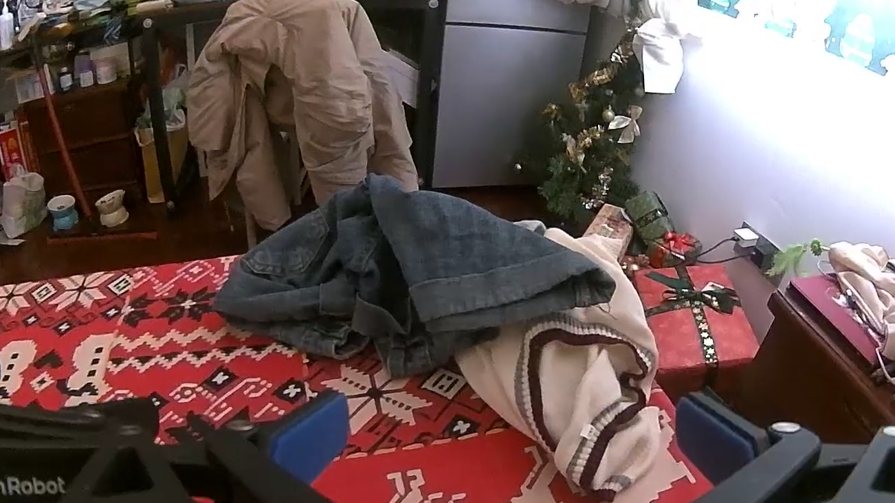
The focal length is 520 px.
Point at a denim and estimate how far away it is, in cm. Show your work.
Location: (423, 277)
Edge pixels: (390, 373), (445, 195)
Apparent size = sqrt((445 - 390)^2 + (373 - 195)^2) = 186 px
Actual size ≈ 17.9 cm
Depth = focal length * actual size / apparent size = 520 * 17.9 / 186 = 50.0 cm
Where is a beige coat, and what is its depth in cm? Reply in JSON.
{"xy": [297, 60], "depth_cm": 99.2}
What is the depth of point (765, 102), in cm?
104.0
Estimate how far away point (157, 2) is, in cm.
112.8
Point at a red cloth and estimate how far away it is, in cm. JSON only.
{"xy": [427, 460], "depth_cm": 40.6}
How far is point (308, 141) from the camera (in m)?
1.115
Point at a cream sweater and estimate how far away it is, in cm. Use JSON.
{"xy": [572, 376], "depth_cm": 41.7}
